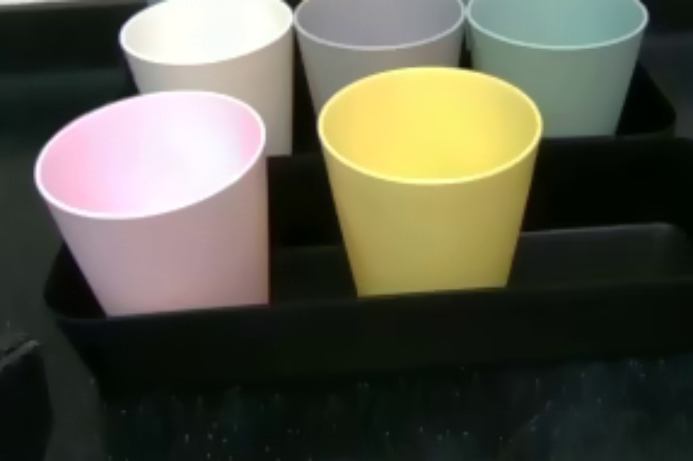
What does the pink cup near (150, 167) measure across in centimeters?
6.6
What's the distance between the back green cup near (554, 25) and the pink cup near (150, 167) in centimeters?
19.7
